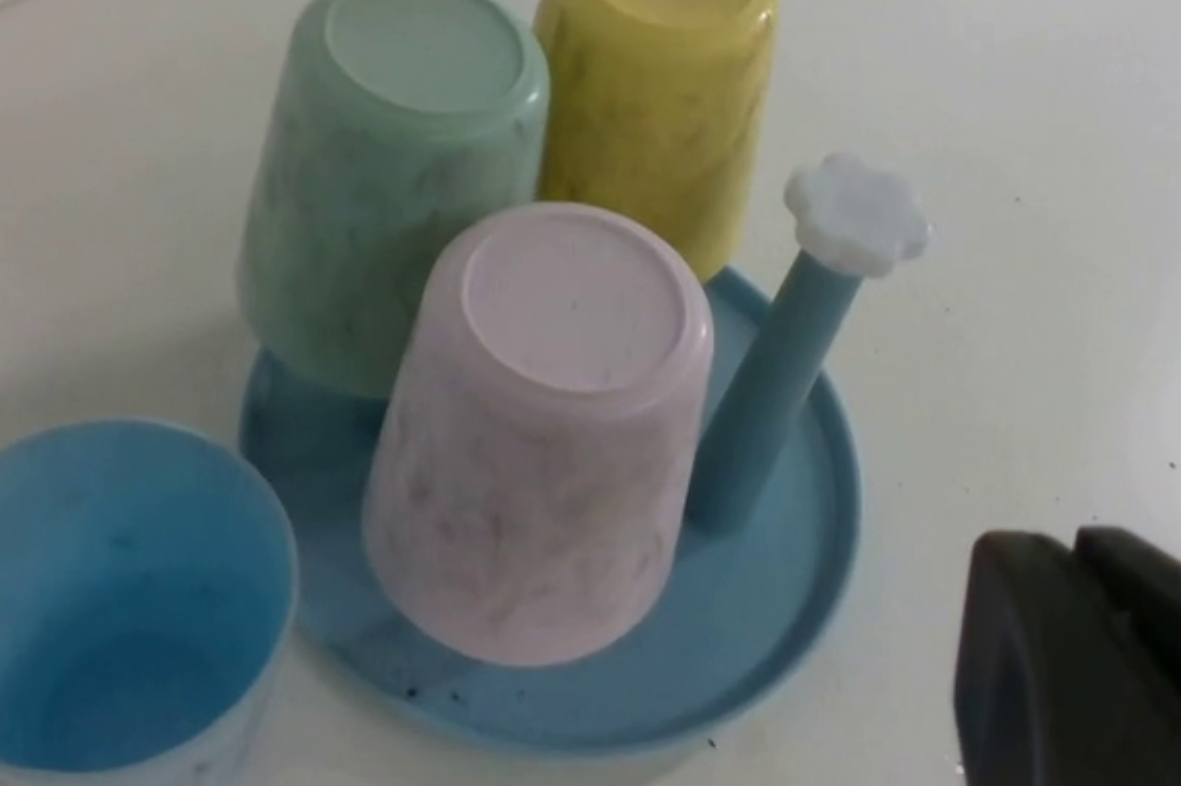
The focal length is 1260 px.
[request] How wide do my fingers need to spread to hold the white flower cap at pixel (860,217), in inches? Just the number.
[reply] 1.2
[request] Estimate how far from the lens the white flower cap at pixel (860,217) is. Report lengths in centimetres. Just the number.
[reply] 30.0
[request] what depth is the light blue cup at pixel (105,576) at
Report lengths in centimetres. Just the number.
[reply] 32.6
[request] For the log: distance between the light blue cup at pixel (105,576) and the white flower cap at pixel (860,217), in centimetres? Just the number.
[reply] 21.1
